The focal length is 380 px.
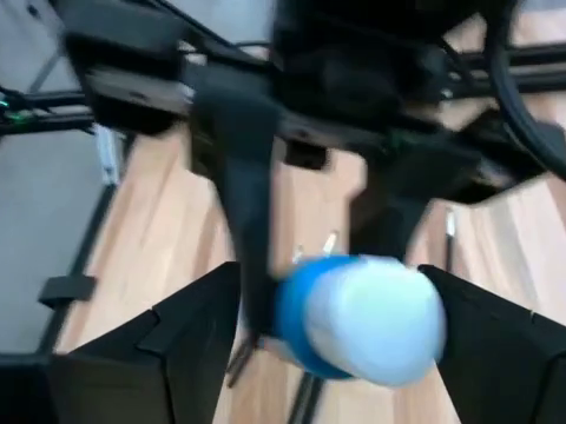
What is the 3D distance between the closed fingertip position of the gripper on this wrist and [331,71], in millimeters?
70

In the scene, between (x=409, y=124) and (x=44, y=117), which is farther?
(x=44, y=117)

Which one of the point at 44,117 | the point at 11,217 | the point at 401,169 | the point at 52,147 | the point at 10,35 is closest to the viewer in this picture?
the point at 401,169

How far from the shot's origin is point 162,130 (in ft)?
0.544

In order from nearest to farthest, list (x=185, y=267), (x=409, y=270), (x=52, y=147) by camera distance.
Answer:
(x=409, y=270)
(x=185, y=267)
(x=52, y=147)

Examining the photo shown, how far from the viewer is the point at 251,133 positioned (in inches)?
4.73

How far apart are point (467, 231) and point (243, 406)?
0.266 m

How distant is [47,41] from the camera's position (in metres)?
2.552

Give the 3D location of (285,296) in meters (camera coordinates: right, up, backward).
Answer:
(0.001, -0.023, -0.104)

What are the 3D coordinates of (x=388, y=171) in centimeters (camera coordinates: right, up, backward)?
(3.8, 1.5, -13.6)

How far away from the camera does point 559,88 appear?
0.459m

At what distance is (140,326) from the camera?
0.069 metres

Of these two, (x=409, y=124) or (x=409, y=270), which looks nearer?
(x=409, y=270)

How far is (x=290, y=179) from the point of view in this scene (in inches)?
17.82

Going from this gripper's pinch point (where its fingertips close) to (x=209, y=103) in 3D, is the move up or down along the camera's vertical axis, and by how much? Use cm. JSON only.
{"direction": "up", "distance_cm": 5.2}

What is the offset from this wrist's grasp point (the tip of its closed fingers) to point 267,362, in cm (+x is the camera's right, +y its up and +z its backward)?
(-2.7, -11.4, -22.9)

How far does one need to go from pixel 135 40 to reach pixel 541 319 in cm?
12.5

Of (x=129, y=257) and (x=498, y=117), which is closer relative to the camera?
(x=498, y=117)

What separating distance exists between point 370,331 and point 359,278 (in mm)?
11

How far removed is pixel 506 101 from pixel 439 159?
28 mm

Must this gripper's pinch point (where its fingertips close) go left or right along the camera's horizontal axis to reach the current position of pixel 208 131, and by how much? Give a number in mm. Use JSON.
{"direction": "left", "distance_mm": 38}

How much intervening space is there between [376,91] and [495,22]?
0.040 m

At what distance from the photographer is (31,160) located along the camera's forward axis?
186.8cm

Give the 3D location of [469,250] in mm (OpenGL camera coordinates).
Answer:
(181, -37, -364)

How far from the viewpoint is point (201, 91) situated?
11.7cm

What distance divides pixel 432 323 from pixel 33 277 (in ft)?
5.605

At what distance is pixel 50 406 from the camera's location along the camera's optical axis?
0.120ft
